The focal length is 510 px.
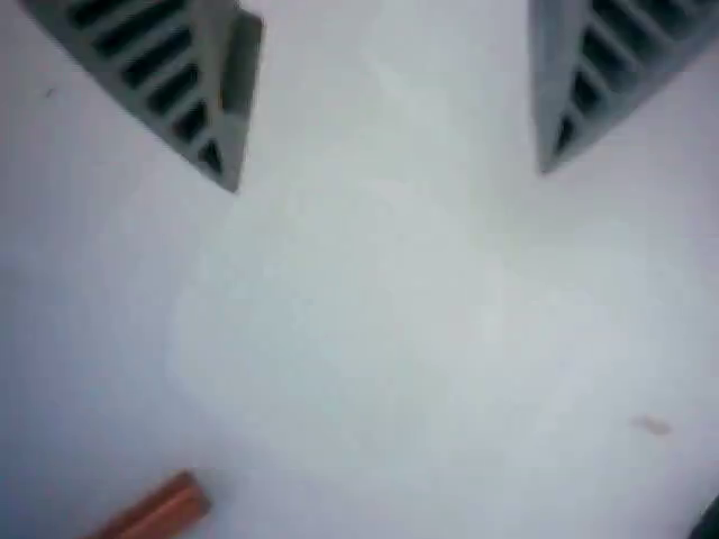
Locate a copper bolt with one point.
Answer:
[157,512]

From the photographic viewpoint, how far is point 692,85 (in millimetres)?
180
